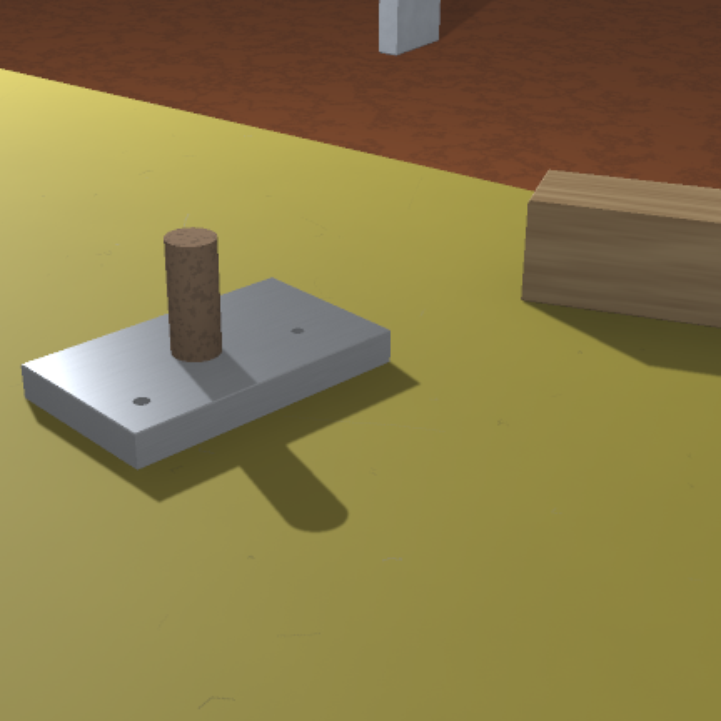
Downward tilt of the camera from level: 27 degrees
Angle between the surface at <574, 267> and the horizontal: 90 degrees
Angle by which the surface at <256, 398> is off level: 90 degrees
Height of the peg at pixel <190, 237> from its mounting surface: 4.6 cm
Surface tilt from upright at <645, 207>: 88 degrees
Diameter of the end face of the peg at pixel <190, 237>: 2.0 cm
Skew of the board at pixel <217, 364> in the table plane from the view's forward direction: 46 degrees
